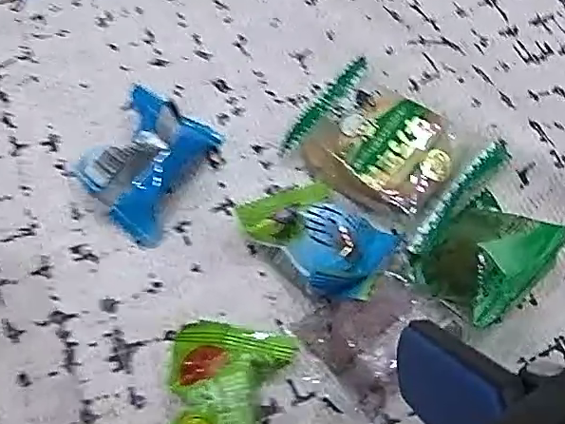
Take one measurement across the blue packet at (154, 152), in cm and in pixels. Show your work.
Real span: about 5.3 cm
Endpoints: (109, 213), (183, 115)
Span in pixels = sqrt((183 - 109)^2 + (213 - 115)^2) = 123 px
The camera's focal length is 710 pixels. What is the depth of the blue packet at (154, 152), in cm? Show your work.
Distance = focal length * real span / span in pixels = 710 * 5.3 / 123 = 30.6 cm
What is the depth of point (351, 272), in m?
0.242
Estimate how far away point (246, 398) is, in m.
0.220
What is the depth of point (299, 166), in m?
0.298
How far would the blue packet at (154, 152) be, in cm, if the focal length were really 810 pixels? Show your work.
Distance = focal length * real span / span in pixels = 810 * 5.3 / 123 = 34.9 cm
